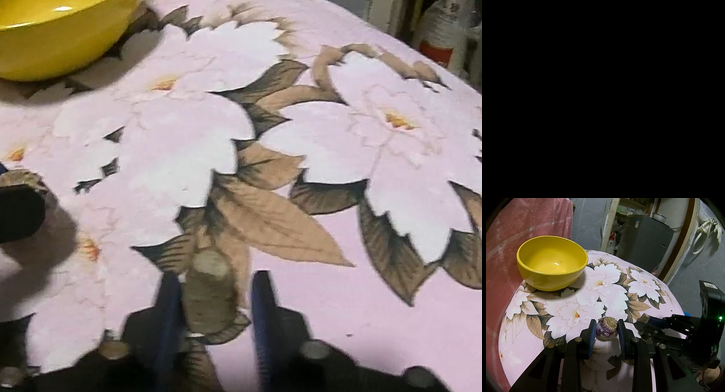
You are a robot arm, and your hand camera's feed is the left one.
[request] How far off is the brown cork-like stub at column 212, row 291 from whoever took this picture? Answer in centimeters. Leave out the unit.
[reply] 12.2
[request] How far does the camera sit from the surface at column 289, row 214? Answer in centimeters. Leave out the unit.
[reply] 13.6
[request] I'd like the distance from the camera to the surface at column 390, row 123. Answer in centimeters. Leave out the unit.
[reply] 14.8
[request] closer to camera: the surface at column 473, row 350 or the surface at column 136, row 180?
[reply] surface at column 473, row 350
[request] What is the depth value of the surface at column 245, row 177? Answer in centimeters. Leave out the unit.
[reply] 14.5
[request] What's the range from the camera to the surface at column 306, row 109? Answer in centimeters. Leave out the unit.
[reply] 15.7
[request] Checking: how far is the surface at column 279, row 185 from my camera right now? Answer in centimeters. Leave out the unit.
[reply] 14.2
